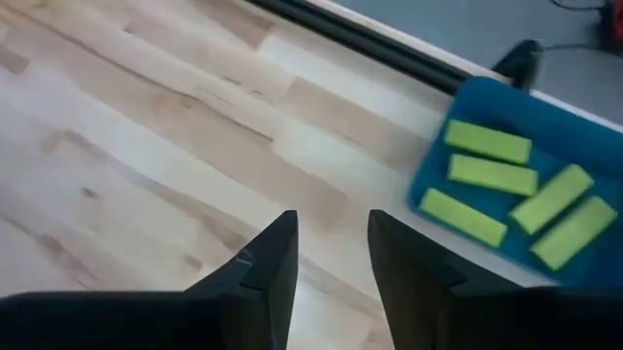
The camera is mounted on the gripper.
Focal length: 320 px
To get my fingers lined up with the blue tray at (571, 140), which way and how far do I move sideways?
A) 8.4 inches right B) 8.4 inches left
A
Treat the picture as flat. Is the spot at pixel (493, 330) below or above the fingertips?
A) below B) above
A
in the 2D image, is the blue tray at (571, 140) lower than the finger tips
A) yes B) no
B
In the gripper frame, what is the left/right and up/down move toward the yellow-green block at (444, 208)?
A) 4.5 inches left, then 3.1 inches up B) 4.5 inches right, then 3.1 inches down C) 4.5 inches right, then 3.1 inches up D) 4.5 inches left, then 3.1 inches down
B
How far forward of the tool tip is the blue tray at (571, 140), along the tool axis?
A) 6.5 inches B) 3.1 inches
A
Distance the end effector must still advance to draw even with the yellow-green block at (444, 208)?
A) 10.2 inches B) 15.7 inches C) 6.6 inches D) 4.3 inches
C
